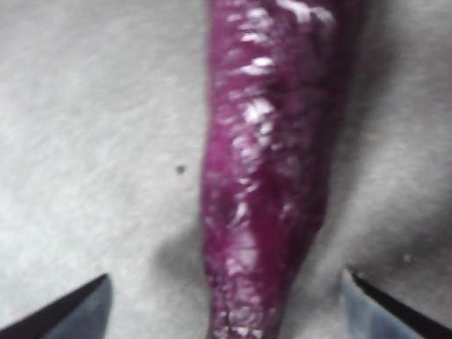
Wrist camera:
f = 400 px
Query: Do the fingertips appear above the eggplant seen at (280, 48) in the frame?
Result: No
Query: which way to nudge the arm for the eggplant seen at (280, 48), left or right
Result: Right
